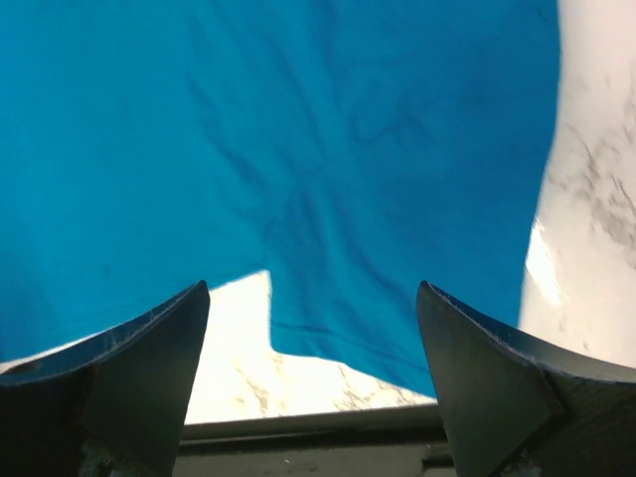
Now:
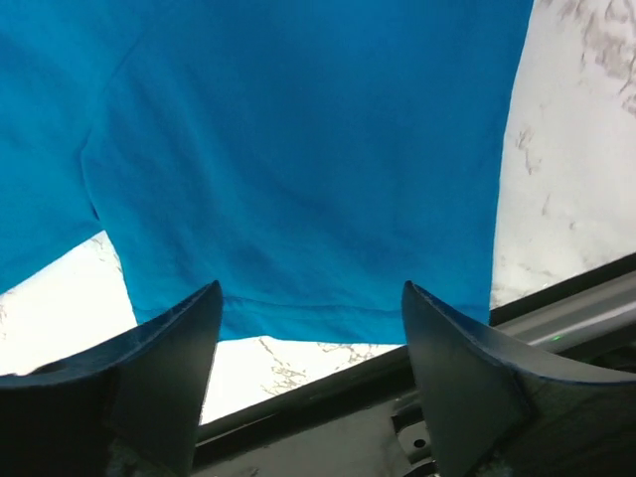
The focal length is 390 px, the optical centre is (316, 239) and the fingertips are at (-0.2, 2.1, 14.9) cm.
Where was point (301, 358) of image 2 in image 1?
[364, 388]
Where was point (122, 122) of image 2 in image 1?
[292, 216]
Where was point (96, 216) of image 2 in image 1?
[265, 261]
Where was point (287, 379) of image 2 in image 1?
[351, 401]
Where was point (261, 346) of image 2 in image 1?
[339, 370]
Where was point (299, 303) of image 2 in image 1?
[369, 346]
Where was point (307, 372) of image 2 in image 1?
[366, 400]
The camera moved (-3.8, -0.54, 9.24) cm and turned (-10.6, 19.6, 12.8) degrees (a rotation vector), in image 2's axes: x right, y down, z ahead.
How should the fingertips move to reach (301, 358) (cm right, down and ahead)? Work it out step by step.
In image 1: (364, 388)
Lens distortion: small
With the camera's turn undone = (364, 388) rotated by (10.6, -19.6, -12.8) degrees = (254, 311)
Disparity in x = 254 − 301 = -47 px
Pixels from centre = 254 − 316 = -62 px
Depth = (focal length × move right − pixels from centre × move ahead) ÷ disparity = (390 × (-3.8) − (-62) × 9.24) ÷ (-47) = (-1482 − (-572.88)) ÷ (-47) = -909.12 ÷ (-47) = 19.3 cm
Right of the camera = (x − centre x) × depth ÷ focal length = (301 − 316) × 19.3 ÷ 390 = -0.7 cm
Down from the camera = (y − centre y) × depth ÷ focal length = (358 − 239) × 19.3 ÷ 390 = 5.9 cm
From the fingertips = (right, down, depth) − fingertips = (-0.7, 5.9, 19.3) − (-0.2, 2.1, 14.9) = (-0.5, 3.8, 4.4) cm
If I closed now, would that point be between the fingertips? no
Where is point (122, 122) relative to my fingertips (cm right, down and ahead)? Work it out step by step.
In image 1: (292, 216)
Lens distortion: small
With the camera's turn undone = (292, 216) rotated by (10.6, -19.6, -12.8) degrees = (133, 159)
Disparity in y = 159 − 122 = 37 px
Pixels from centre = 159 − 239 = -80 px
Depth = (focal length × move down − pixels from centre × move ahead) ÷ disparity = (390 × (-0.54) − (-80) × 9.24) ÷ 37 = (-210.6 − (-739.2)) ÷ 37 = 528.6 ÷ 37 = 14.3 cm
Right of the camera = (x − centre x) × depth ÷ focal length = (122 − 316) × 14.3 ÷ 390 = -7.1 cm
Down from the camera = (y − centre y) × depth ÷ focal length = (122 − 239) × 14.3 ÷ 390 = -4.3 cm
From the fingertips = (right, down, depth) − fingertips = (-7.1, -4.3, 14.3) − (-0.2, 2.1, 14.9) = (-6.9, -6.4, -0.6) cm
If I closed now, would that point be between the fingertips? no
